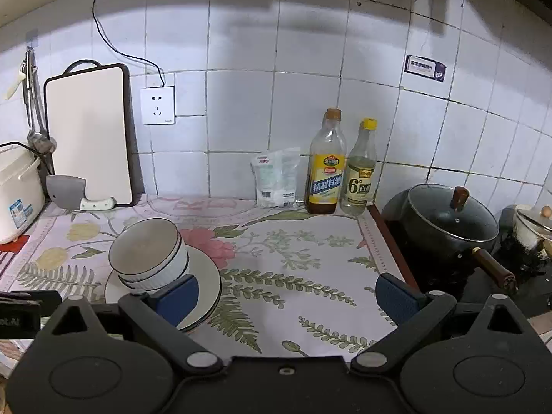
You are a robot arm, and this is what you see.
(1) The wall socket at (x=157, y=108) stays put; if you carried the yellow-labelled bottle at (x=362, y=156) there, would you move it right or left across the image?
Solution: left
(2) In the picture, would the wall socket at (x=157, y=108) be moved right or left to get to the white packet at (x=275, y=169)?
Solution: right
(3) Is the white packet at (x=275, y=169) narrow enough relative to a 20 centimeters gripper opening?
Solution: yes
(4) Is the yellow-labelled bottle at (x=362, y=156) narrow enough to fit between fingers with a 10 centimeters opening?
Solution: yes
